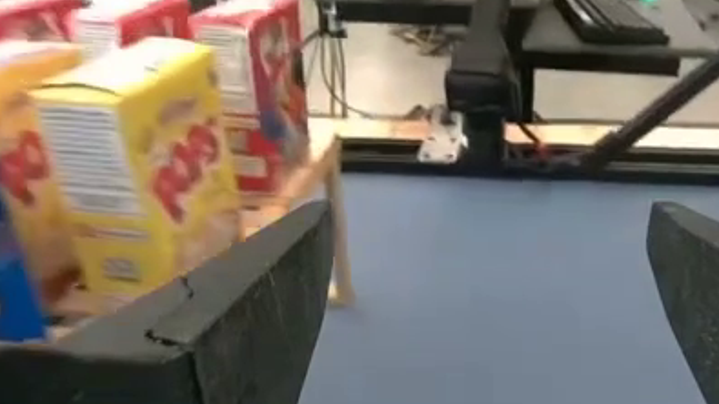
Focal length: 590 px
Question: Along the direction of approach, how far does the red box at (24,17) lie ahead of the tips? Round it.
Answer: About 10 inches.

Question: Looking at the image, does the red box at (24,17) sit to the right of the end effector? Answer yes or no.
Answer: No.

